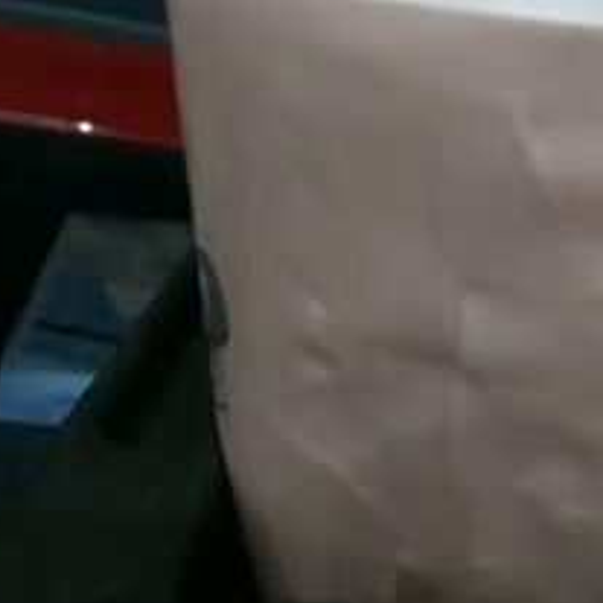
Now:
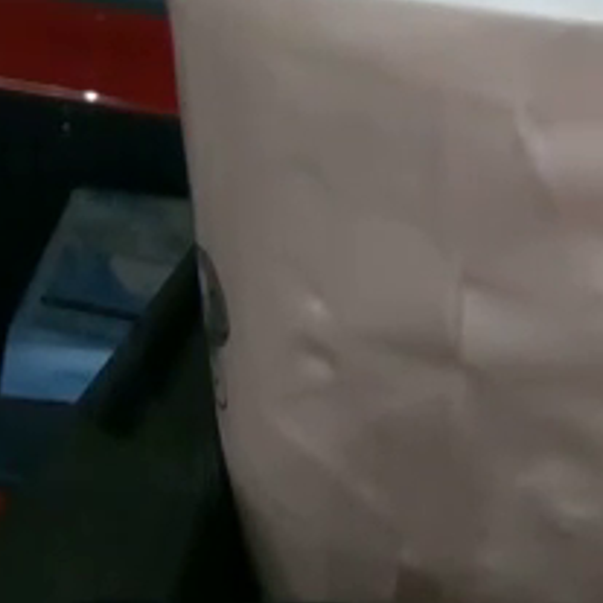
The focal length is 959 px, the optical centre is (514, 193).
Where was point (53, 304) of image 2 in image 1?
[48, 329]
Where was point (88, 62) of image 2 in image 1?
[83, 94]
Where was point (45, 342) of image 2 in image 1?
[38, 366]
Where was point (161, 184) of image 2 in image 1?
[155, 209]
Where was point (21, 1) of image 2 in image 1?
[15, 34]
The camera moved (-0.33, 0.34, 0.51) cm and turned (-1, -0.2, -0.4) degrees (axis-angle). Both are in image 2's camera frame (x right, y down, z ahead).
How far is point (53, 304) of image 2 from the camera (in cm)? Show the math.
Match in image 1: (48, 329)
Lens distortion: small
Corrected for the turn = (48, 329) rotated by (1, 0.2, 0.4) degrees = (52, 309)
Shift in y = 309 − 304 = 5 px, too small to triangulate
Depth by eye ≈ 63.8 cm
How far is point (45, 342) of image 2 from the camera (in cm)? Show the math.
Match in image 1: (38, 366)
Lens distortion: small
Corrected for the turn = (38, 366) rotated by (1, 0.2, 0.4) degrees = (42, 345)
Shift in x = 42 − 45 = -3 px, too small to triangulate
Depth by eye ≈ 61.9 cm
